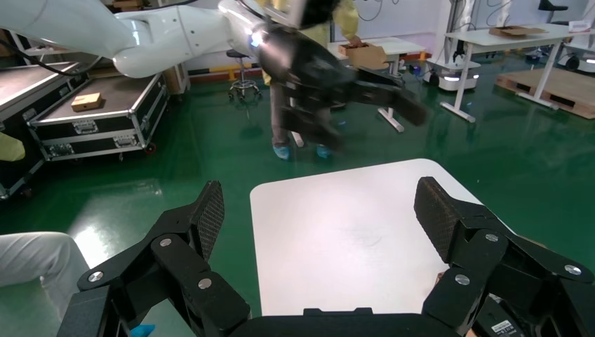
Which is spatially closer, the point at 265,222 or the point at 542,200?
the point at 265,222

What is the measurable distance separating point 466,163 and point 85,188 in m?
2.91

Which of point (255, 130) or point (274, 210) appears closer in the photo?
point (274, 210)

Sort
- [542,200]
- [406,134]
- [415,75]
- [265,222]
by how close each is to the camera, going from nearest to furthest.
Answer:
[265,222]
[542,200]
[406,134]
[415,75]

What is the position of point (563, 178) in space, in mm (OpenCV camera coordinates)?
(1851, 47, 2127)

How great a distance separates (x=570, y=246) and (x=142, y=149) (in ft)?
9.87

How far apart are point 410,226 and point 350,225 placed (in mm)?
142

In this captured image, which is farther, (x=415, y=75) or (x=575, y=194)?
(x=415, y=75)

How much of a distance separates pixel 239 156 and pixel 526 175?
219.4cm

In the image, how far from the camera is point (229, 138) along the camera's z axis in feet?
9.48

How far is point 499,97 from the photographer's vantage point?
3.44m

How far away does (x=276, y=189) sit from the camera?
2.854ft

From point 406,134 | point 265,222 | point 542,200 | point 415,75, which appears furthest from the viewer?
point 415,75

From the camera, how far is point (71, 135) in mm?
2381

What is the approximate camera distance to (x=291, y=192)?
851 mm

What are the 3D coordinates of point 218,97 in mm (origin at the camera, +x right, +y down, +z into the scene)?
(-1019, -932, 3848)

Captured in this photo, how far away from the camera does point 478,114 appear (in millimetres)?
3094

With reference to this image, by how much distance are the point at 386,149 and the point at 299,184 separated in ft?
6.14

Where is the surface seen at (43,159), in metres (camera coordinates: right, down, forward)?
(-2.062, -0.105, 2.442)

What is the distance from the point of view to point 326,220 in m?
0.76

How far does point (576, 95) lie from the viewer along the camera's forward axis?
304.6cm

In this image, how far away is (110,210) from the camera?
207.9 cm

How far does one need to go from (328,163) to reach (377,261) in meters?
1.83
